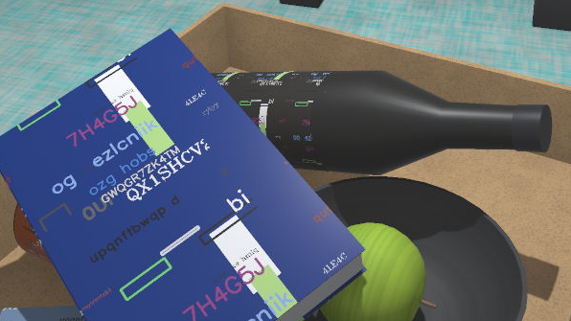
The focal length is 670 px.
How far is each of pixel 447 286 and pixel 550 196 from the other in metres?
0.142

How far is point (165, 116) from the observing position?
424 millimetres

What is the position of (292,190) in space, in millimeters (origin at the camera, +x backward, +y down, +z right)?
(-388, 17, 4)

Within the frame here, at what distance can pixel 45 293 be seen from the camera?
48.9 centimetres

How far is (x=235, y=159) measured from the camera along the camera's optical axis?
1.320 feet

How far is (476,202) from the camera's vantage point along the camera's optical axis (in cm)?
54.6

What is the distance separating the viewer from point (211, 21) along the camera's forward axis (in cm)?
66.3

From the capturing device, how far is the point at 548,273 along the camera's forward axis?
487 millimetres

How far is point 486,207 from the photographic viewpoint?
541 millimetres

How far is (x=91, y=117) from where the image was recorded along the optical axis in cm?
43.1

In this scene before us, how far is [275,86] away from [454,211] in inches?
6.25

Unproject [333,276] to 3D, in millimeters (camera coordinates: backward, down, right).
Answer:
(-371, 64, 27)
